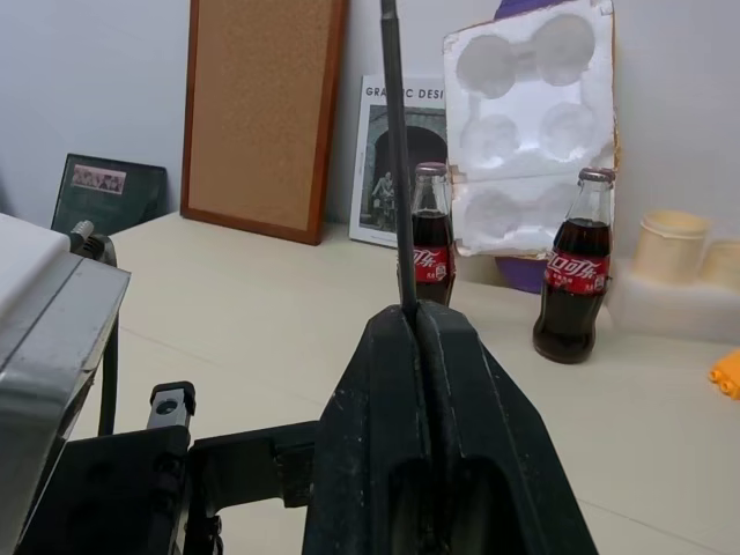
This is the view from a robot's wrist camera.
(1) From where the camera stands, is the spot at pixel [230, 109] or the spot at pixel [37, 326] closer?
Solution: the spot at pixel [37, 326]
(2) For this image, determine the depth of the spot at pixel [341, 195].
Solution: 77.0 cm
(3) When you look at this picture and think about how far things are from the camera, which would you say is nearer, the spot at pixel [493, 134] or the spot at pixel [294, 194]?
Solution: the spot at pixel [493, 134]
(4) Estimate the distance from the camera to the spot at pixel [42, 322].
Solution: 7.6 cm
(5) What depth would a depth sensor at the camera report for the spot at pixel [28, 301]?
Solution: 7.7 cm
